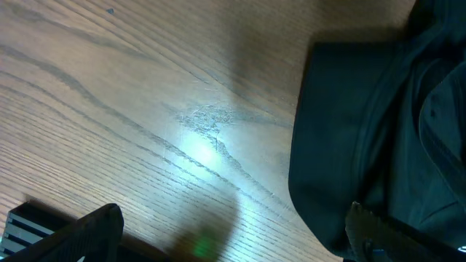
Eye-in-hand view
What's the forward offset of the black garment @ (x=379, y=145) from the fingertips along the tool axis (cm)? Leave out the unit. 12.4
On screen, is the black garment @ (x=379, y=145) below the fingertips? no
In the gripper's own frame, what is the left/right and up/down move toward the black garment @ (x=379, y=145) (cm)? 13.8 to the right, then 3.8 down
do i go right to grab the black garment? yes
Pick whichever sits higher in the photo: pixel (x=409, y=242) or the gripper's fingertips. the gripper's fingertips
